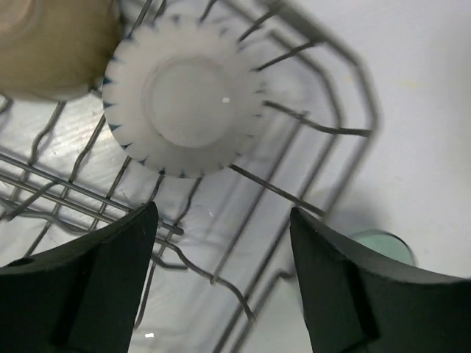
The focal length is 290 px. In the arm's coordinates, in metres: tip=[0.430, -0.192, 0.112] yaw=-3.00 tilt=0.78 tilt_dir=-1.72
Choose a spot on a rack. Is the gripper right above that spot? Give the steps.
Rack: at (314, 34)
Spot straight below the gripper: (195, 182)
Gap right in the picture: about 0.054 m
Gap up in the picture: about 0.095 m
Picture right, in the arm's axes = (cos(yaw), sin(yaw)) = (cos(-3.00), sin(-3.00)) = (-0.990, -0.141)
Picture up, in the arm's axes = (-sin(yaw), cos(yaw)) = (0.141, -0.990)
Move = gap right * picture right + gap up * picture up = 0.054 * (-0.990, -0.141) + 0.095 * (0.141, -0.990) = (-0.040, -0.102) m
Target = tip + move = (0.430, -0.192) + (-0.040, -0.102) = (0.390, -0.294) m
Distance to move = sqrt((-0.040)^2 + (-0.102)^2) = 0.110 m
Lined up (within 0.02 m)? 0.110 >= 0.02, so no
